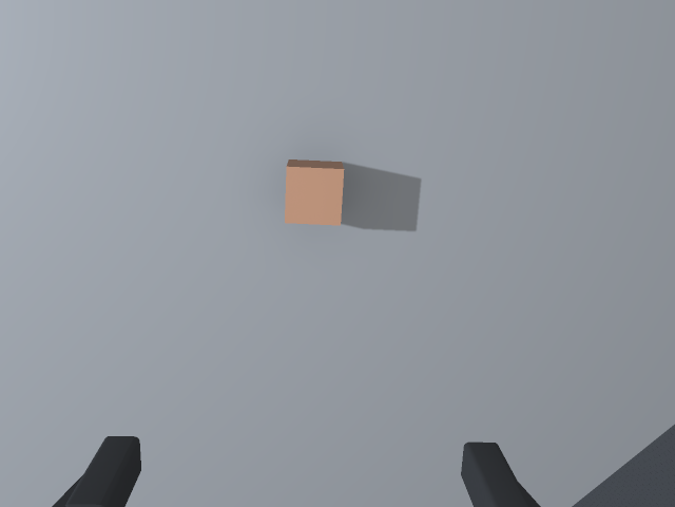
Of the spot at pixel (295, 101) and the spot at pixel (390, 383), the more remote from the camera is the spot at pixel (390, 383).
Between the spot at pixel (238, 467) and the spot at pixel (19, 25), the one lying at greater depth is the spot at pixel (238, 467).
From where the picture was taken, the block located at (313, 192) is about 326mm away.
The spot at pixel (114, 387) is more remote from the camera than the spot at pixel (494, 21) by 58mm.
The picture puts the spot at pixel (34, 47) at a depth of 326mm.
